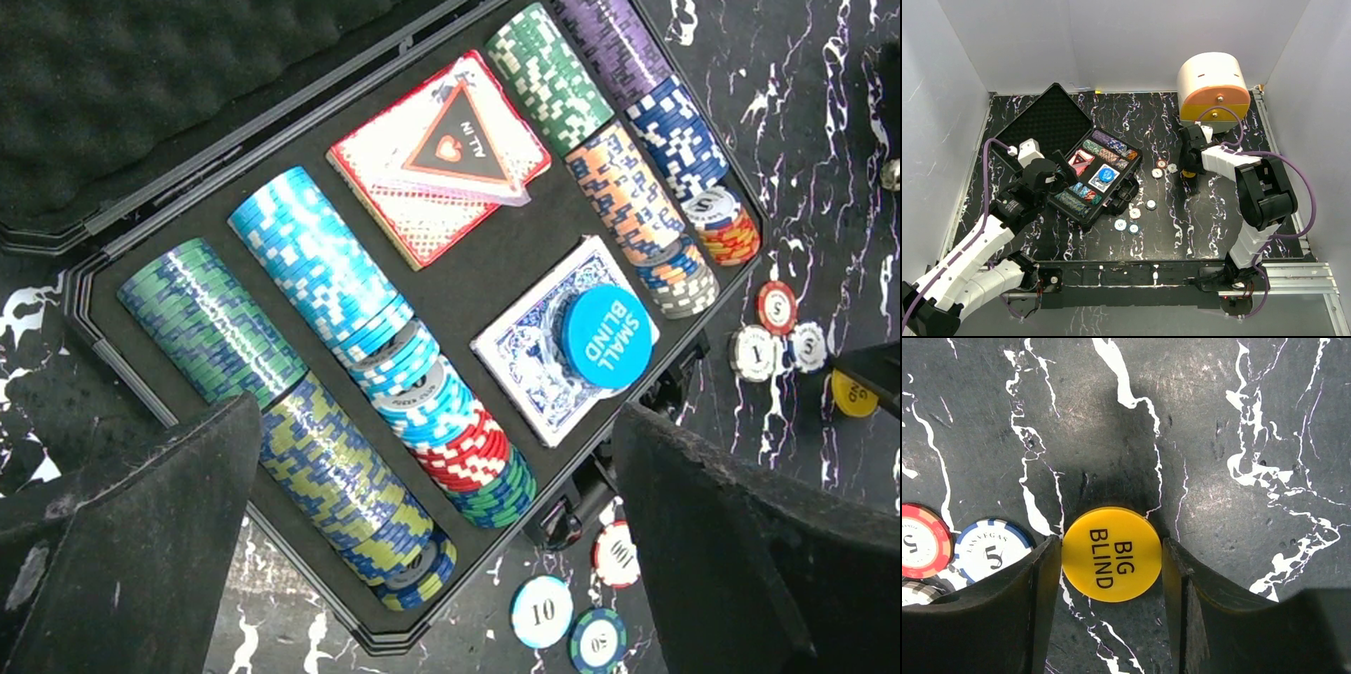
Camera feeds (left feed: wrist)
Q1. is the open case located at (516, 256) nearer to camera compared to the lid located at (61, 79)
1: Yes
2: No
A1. 2: No

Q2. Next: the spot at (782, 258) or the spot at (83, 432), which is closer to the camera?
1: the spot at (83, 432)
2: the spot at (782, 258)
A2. 1: the spot at (83, 432)

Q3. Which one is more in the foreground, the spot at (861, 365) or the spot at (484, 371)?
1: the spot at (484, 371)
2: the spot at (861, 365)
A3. 1: the spot at (484, 371)

